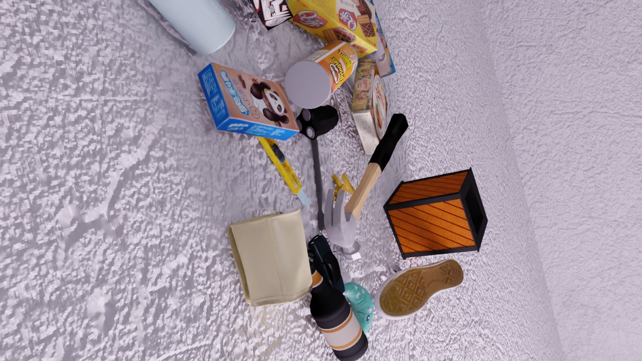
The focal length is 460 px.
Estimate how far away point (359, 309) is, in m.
0.804
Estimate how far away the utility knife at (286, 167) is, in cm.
73.1
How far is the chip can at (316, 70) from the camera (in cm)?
80.0
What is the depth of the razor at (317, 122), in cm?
82.0
